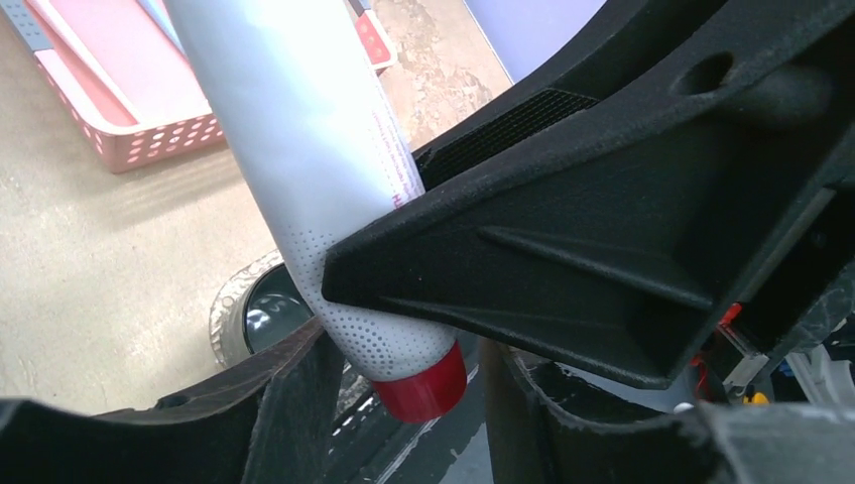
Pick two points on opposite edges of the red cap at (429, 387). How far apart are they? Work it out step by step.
Actual span ≈ 2.3 cm
Endpoints: (387, 408), (465, 370)
Apparent span = √((465 - 387)² + (408 - 370)²) = 87 px
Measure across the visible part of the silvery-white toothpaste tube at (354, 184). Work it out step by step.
Actual span ≈ 3.4 cm
Endpoints: (267, 224), (411, 159)
Apparent span = √((411 - 267)² + (224 - 159)²) = 158 px
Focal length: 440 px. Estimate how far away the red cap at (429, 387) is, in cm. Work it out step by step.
Distance = focal length × actual span / apparent span = 440 × 2.3 / 87 = 11.6 cm
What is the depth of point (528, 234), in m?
0.086
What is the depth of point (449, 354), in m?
0.111
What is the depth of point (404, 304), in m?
0.092
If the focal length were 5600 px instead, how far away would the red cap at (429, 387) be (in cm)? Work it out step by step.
Distance = focal length × actual span / apparent span = 5600 × 2.3 / 87 = 148.0 cm
